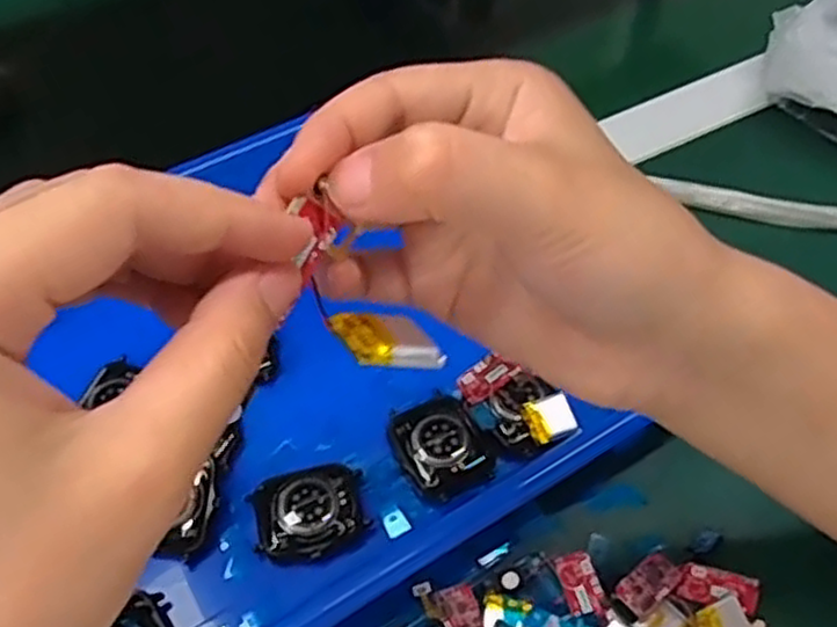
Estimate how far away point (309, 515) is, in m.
0.328
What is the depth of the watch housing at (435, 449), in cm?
34.8
